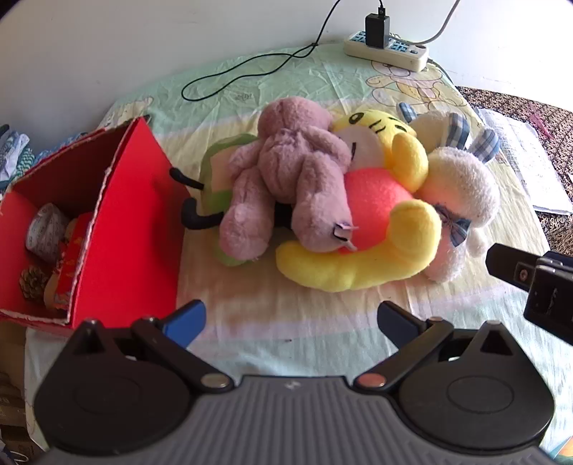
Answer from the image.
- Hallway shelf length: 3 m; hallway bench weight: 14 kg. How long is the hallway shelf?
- 3 m
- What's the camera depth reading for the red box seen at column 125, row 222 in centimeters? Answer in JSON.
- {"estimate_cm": 17.7}
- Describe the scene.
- Several plush toys are piled on a table covered with a pale, patterned cloth. An open red box with a few items inside stands on the left, and a power strip with a black plug sits at the back. Black gripper parts show along the bottom of the view.
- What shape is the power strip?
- It is a long rectangle with rounded edges.
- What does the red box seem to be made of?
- Cardboard
